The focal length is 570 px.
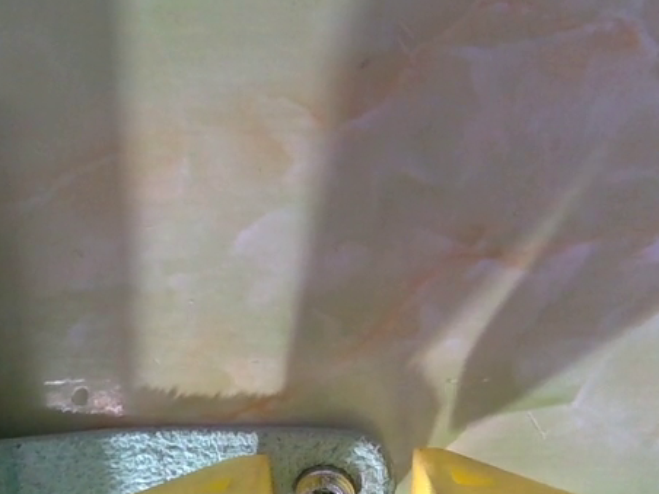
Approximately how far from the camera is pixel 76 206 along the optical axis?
0.080 meters

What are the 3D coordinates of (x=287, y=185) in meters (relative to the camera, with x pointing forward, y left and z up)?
(0.082, 0.006, 0.009)

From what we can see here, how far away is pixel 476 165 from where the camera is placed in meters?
0.085

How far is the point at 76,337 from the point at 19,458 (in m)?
0.022

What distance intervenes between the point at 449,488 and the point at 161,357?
4.6 cm

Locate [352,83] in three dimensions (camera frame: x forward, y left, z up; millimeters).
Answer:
(80, -3, 23)

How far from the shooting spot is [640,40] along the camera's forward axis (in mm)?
84

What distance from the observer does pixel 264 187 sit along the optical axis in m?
0.082

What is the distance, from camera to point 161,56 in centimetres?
7.6

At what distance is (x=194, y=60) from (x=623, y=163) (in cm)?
6.6

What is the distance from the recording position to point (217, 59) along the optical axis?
77 mm

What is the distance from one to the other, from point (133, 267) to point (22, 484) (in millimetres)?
40

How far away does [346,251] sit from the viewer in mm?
86

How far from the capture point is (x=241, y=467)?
84 mm

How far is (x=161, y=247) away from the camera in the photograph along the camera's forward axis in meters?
0.082

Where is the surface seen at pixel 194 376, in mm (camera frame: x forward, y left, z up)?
(88, 21, -20)

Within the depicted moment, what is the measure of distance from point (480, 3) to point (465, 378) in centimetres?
5.8
